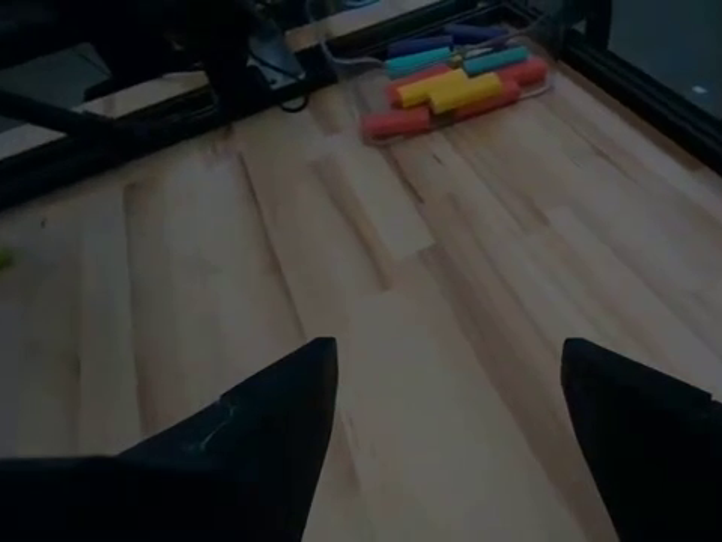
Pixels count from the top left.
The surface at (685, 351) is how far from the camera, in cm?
Estimated at 32.1 cm.
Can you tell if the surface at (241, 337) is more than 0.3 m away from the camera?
yep
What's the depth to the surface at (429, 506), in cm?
30.1 cm, roughly.
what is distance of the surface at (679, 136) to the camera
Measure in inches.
Around 17.3 in.
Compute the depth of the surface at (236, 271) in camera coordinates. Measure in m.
0.462 m, roughly.
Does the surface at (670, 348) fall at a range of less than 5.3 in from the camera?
nope
